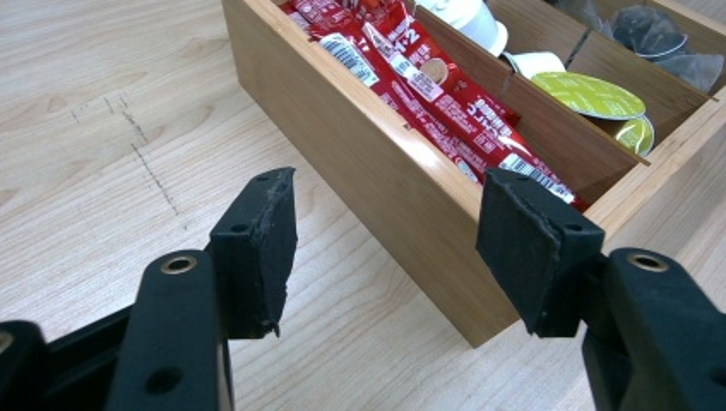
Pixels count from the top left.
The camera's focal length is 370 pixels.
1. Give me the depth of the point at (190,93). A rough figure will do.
~0.25 m
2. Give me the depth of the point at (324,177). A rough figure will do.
~0.22 m
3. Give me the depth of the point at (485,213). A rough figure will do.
~0.10 m
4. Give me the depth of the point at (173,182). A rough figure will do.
~0.21 m
